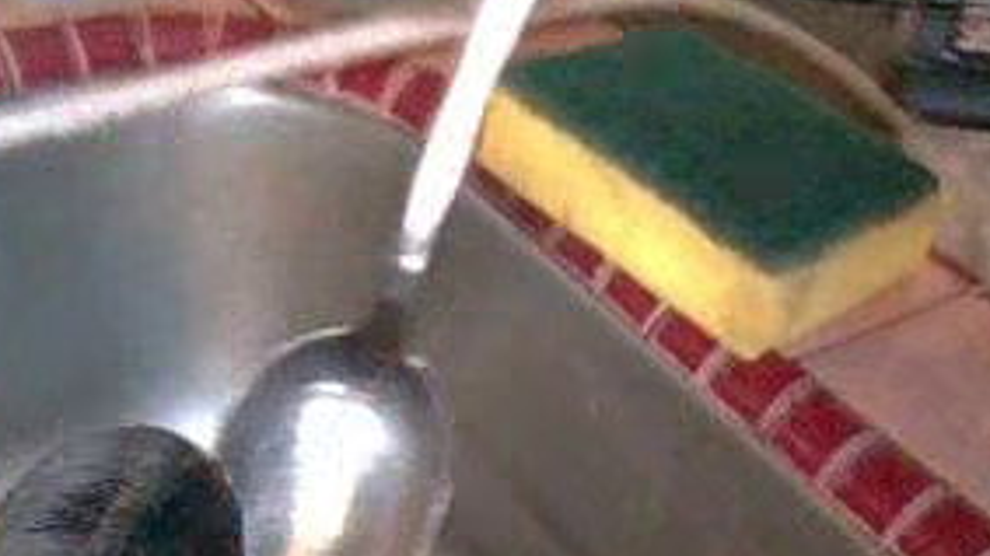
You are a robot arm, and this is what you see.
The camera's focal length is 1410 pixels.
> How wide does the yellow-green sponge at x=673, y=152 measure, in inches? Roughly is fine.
roughly 4 inches
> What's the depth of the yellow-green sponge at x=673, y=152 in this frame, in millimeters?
roughly 333 millimeters
